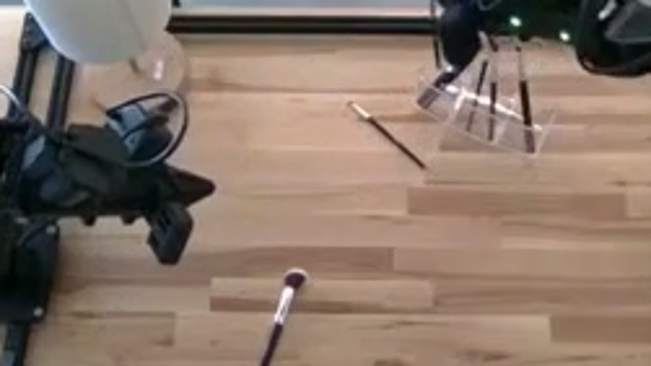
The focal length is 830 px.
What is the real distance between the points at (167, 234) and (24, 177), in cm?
13.5
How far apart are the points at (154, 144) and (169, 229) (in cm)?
8.1
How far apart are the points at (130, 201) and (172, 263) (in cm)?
7.3
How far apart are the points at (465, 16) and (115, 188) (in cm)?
40.9
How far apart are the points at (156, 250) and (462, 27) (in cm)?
39.7
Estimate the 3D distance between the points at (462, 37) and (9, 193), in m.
0.484
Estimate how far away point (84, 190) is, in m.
0.692
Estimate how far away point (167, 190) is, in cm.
80.8
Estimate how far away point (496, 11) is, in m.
0.926
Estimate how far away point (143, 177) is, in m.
0.791
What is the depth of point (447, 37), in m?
0.902
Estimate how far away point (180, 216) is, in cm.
76.6
